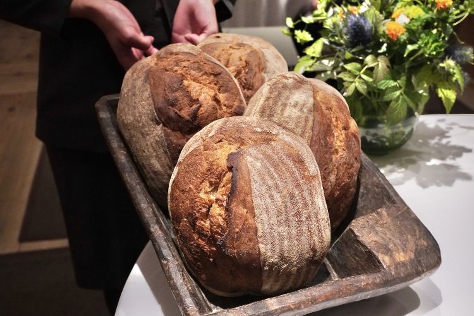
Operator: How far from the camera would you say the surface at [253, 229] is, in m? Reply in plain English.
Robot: The surface at [253, 229] appears at a camera distance of 1.06m.
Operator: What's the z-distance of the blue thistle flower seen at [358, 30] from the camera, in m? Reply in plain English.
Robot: From where the picture was taken, the blue thistle flower seen at [358, 30] is about 1.35m away.
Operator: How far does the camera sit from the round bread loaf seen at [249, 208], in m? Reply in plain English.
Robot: The image puts the round bread loaf seen at [249, 208] at a depth of 1.06m.
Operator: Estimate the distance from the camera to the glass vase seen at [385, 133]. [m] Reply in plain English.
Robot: The camera is separated from the glass vase seen at [385, 133] by 1.43m.
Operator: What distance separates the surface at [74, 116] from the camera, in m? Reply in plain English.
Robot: The surface at [74, 116] is at a depth of 1.51m.
